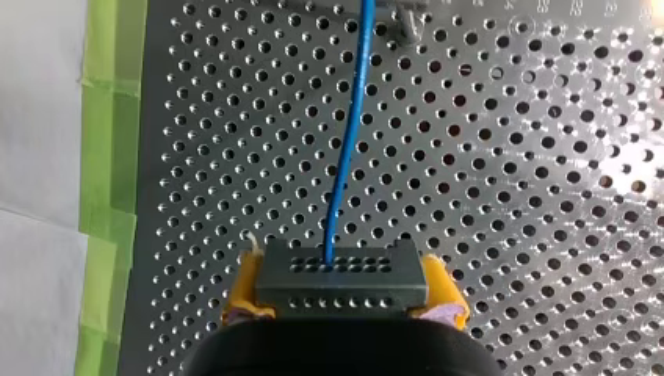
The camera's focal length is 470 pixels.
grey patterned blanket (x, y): not in view
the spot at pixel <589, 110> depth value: 304 mm
